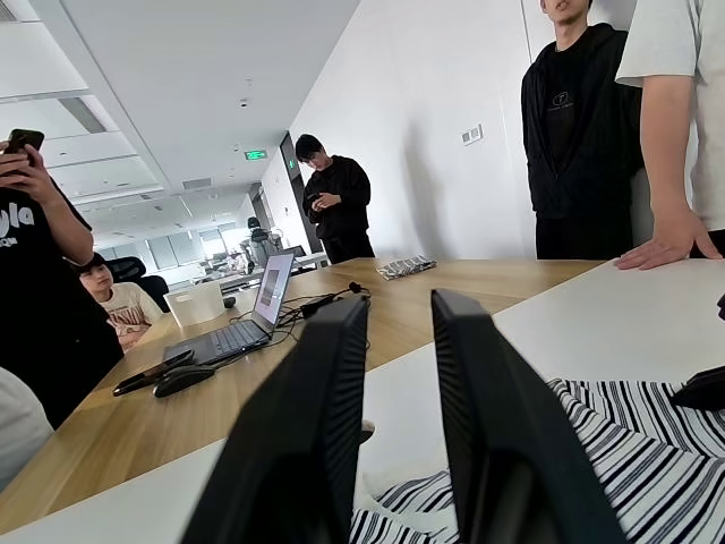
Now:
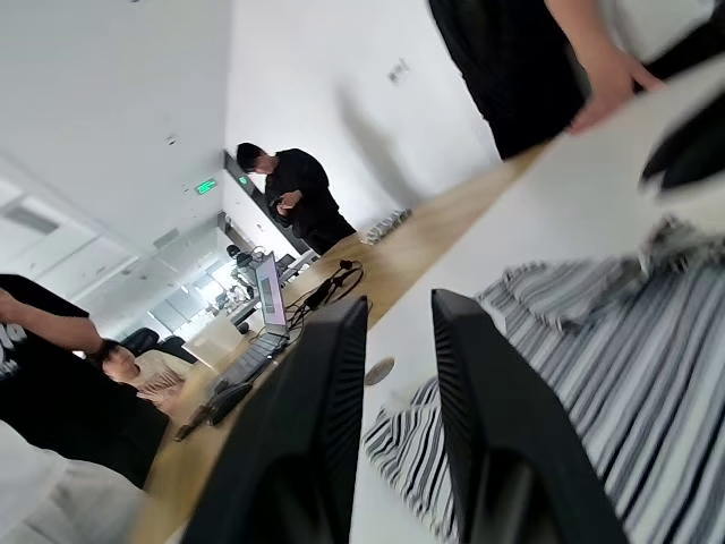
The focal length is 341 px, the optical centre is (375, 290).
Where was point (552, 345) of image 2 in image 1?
hidden
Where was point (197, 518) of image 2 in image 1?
on the gripper
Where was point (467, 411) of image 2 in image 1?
on the gripper
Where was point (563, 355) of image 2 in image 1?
hidden
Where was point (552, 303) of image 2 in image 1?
hidden
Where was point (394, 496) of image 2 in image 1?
out of view
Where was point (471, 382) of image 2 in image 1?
on the gripper
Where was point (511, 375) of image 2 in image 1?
on the gripper
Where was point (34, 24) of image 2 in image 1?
out of view
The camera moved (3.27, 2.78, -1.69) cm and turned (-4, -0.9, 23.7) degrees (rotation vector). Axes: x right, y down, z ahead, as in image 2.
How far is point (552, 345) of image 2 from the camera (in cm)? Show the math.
In image 1: hidden, so can't triangulate
Estimated depth ≈ 28.9 cm
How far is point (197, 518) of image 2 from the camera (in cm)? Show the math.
In image 1: it moves with the camera, so can't triangulate
Estimated depth ≈ 4.6 cm
